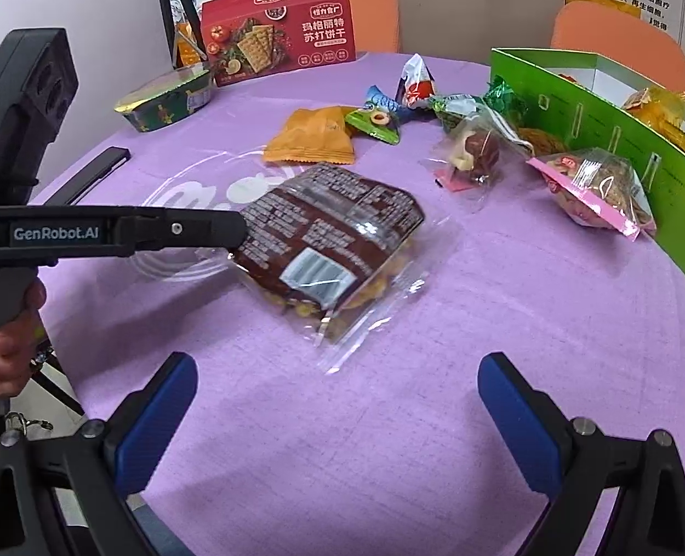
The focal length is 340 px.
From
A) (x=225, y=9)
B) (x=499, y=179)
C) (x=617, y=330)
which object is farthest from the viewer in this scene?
(x=225, y=9)

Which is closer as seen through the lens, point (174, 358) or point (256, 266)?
point (174, 358)

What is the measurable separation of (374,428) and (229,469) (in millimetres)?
62

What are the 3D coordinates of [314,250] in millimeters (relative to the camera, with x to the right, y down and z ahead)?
(-12, -12, 149)

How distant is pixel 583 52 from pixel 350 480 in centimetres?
47.3

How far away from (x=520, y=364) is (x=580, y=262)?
80mm

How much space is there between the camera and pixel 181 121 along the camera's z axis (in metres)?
0.37

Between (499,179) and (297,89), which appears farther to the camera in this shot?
(297,89)

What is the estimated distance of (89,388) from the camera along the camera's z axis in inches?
5.64

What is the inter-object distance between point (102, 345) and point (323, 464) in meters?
0.15

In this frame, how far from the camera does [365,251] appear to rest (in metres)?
0.15

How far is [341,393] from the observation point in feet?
0.44

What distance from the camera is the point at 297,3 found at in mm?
364

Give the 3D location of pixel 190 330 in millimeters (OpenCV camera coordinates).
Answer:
(-80, 28, 164)

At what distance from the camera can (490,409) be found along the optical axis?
99mm

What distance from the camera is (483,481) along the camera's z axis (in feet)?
0.34

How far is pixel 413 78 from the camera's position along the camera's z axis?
0.27 meters

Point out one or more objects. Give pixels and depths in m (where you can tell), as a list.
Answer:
- black bar (93,173): 0.299 m
- green box (641,145)
